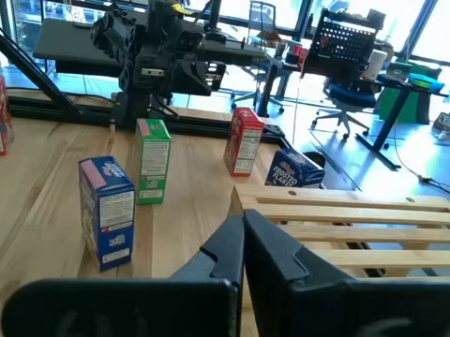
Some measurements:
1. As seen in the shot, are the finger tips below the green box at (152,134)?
yes
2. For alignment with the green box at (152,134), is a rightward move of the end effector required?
no
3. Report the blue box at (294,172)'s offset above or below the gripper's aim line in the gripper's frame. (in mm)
down by 109 millimetres
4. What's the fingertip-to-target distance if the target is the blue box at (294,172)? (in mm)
approx. 363 millimetres
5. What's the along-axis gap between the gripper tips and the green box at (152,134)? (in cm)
approx. 33.9 centimetres
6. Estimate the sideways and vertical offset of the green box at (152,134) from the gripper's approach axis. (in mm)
left by 104 millimetres, down by 53 millimetres
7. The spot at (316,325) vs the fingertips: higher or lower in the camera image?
lower
